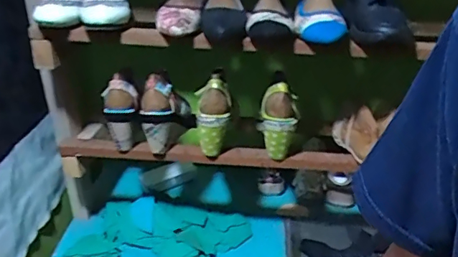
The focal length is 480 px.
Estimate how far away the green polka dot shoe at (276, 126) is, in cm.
93.2
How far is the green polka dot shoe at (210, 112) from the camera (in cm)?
93.5
